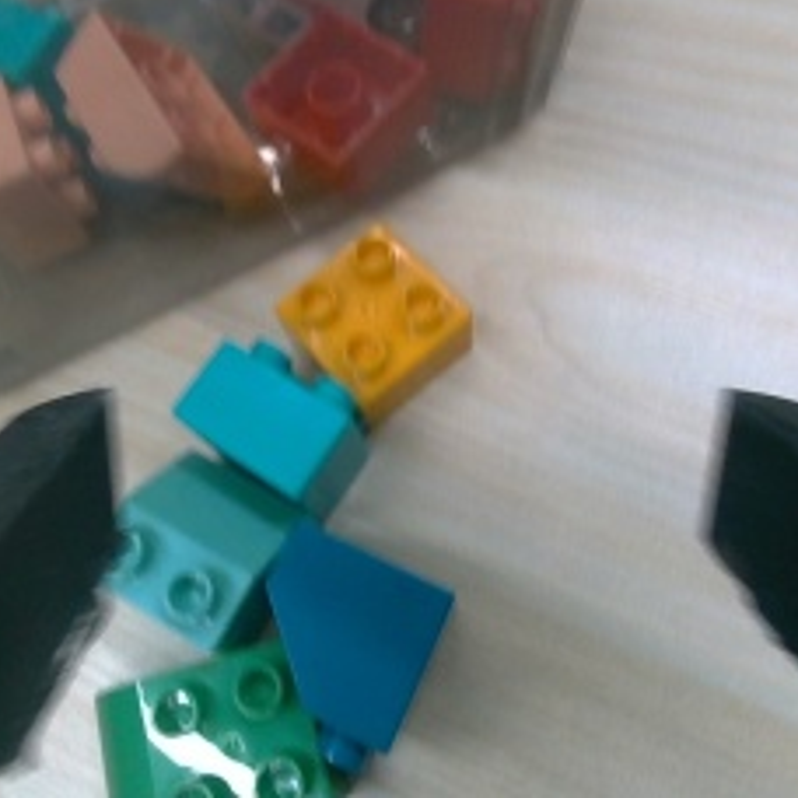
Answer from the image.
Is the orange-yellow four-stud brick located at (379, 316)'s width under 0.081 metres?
yes
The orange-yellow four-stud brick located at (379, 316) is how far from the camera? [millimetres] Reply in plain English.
Along the camera's viewing axis, the orange-yellow four-stud brick located at (379, 316) is 165 millimetres out.
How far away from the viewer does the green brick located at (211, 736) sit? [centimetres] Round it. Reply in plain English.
Along the camera's viewing axis, the green brick located at (211, 736) is 14 centimetres out.
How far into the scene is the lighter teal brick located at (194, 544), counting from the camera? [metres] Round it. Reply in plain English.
The estimated depth of the lighter teal brick located at (194, 544) from the camera is 0.14 metres.
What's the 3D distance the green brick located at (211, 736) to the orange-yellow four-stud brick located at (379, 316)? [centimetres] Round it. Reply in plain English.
The actual distance between the green brick located at (211, 736) and the orange-yellow four-stud brick located at (379, 316) is close to 9 centimetres.
